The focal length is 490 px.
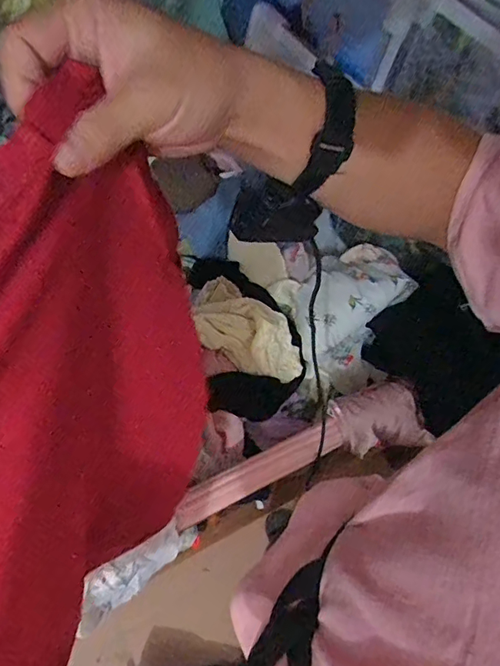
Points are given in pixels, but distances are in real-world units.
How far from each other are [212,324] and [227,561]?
0.77m

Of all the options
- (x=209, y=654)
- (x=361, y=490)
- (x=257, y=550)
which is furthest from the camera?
(x=257, y=550)

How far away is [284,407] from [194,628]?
29.20 inches

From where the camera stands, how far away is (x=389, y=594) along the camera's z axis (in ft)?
1.14

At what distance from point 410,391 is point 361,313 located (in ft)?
0.56

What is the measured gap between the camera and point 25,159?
19.9cm

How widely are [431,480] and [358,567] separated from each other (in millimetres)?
97

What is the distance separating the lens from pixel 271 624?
0.45m

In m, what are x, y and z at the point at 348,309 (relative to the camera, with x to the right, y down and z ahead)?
(0.173, -0.041, 0.861)

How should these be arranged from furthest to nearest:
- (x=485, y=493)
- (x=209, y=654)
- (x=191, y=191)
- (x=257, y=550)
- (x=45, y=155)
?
(x=257, y=550) > (x=209, y=654) > (x=191, y=191) > (x=485, y=493) > (x=45, y=155)

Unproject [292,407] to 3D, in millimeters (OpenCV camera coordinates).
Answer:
(77, 135, 883)

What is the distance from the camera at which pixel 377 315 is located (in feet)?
2.87

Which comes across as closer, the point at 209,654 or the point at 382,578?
the point at 382,578

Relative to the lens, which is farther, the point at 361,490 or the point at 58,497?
the point at 361,490

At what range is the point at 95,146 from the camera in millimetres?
219

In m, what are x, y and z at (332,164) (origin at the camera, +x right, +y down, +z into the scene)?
(0.055, -0.113, 0.330)

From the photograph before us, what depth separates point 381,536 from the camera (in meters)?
0.39

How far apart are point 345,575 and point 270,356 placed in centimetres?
45.8

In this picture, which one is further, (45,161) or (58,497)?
(58,497)

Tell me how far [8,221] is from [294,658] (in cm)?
43.4

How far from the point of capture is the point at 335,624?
38.1 cm

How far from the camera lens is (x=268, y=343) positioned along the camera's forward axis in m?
0.82

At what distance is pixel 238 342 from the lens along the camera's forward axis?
2.664 feet
